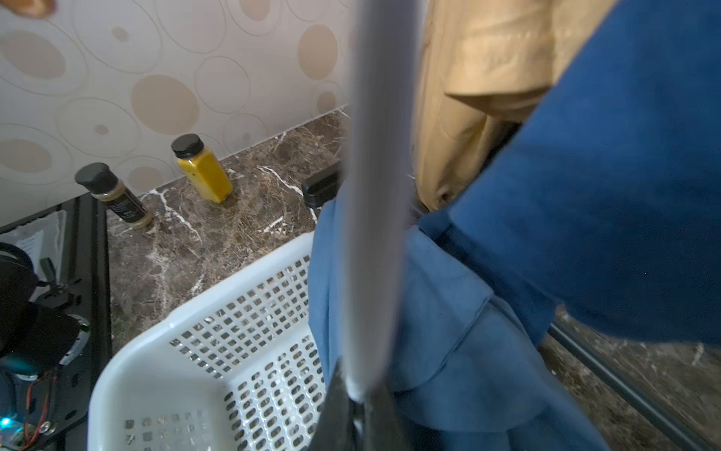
Prompt: gripper aperture needed for the dark bottle at (112, 195)?
Response: around 40 millimeters

Prompt: How far off is the dark bottle at (112, 195) from whoever took this picture?
Response: around 379 millimeters

Prompt: From the camera, how far is the yellow bottle at (202, 171)?
Response: around 405 millimeters

